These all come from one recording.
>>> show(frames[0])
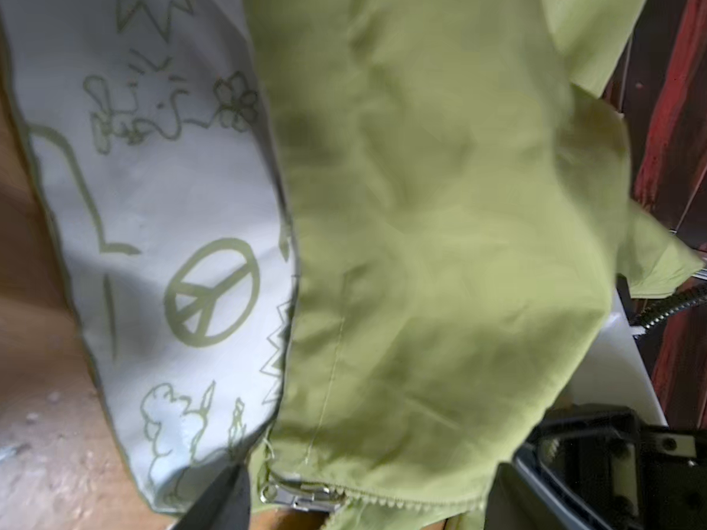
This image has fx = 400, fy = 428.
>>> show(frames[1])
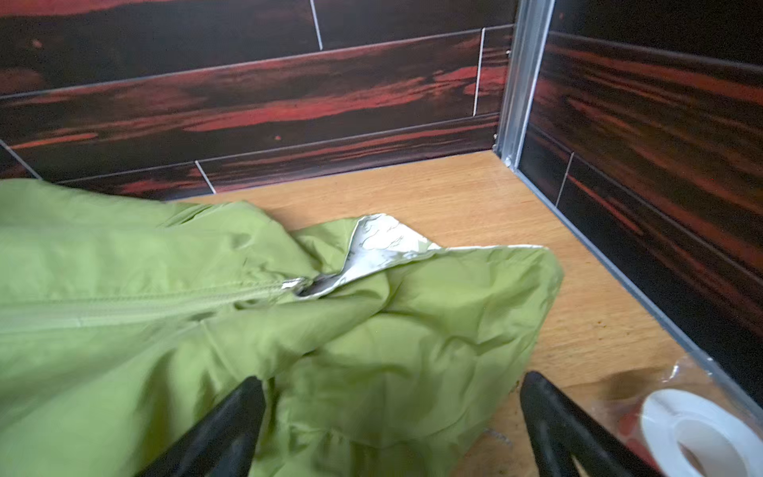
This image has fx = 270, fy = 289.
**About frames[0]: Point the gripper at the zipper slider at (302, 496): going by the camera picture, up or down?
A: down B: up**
A

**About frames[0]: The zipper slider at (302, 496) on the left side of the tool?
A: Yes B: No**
A

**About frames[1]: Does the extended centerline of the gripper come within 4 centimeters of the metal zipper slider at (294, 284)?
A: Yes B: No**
B

